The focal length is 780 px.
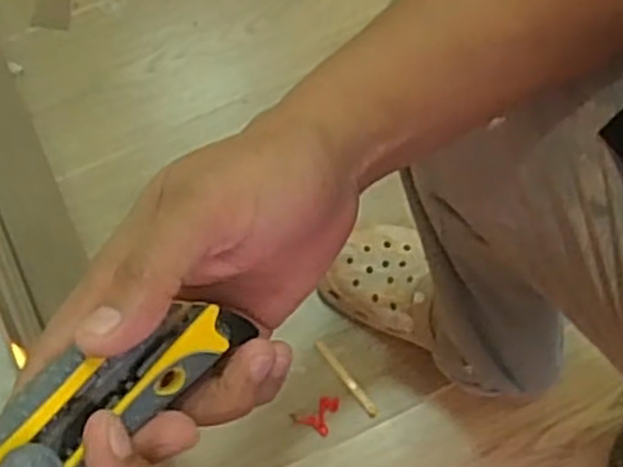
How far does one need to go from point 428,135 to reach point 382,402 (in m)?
0.53

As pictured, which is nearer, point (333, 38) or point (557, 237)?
point (557, 237)

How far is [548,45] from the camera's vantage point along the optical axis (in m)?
0.35

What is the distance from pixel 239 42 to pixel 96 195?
254 mm

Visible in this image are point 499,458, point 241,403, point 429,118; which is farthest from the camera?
point 499,458

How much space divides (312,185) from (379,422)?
58.0cm

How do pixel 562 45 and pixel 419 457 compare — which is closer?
pixel 562 45

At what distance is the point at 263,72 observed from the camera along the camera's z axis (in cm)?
94.5

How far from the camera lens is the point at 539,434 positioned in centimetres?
81.5

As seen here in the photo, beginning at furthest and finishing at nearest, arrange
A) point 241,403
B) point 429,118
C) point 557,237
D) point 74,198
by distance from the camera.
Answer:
point 74,198 → point 557,237 → point 429,118 → point 241,403

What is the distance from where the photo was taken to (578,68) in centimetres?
36.9

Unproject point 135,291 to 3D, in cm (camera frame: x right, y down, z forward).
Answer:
(-5.7, 1.9, 25.6)

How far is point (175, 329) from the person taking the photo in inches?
11.18

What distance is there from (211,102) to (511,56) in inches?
24.37

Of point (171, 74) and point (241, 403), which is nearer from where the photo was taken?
point (241, 403)

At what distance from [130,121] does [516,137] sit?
1.933ft

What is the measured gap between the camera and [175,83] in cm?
93.4

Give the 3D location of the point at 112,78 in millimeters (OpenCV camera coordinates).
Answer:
(-239, -187, 941)

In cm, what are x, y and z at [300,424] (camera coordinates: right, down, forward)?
(-1.1, 19.8, 81.5)

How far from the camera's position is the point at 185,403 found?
289 mm

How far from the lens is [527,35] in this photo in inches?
13.62

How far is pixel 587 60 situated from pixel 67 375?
270 millimetres

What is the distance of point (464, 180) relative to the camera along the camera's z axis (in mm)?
458
